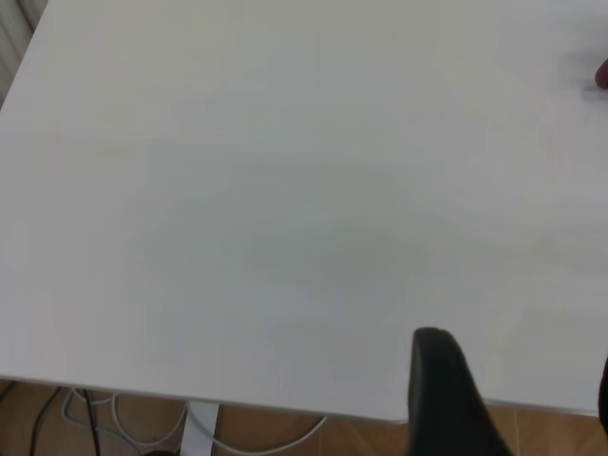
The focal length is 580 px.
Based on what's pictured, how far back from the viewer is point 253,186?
0.54 m

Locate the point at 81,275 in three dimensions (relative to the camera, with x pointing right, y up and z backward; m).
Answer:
(-0.194, -0.035, -0.497)

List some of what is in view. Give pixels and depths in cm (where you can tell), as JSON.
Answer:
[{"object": "white leg", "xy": [199, 429], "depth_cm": 118.1}, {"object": "black cable", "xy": [36, 427]}]

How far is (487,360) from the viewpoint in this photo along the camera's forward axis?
1.559ft

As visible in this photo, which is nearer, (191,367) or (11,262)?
(191,367)

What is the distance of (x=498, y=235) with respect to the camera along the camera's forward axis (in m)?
0.53

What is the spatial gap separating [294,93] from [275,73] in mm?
32

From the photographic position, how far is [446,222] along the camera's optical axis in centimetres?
52.9

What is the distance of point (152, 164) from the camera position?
547mm

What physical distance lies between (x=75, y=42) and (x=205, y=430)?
0.83 m

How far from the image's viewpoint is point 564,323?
1.610 ft

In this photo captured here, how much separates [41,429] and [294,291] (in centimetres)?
93.8

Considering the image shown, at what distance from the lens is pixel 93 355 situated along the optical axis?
18.43 inches

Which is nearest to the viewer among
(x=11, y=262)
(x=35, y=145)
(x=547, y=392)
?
(x=547, y=392)

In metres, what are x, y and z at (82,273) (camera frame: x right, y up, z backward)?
(-0.194, -0.032, -0.498)

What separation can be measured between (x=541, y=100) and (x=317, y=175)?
243mm

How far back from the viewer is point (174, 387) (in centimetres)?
45.9

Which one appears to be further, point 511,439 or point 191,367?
point 511,439
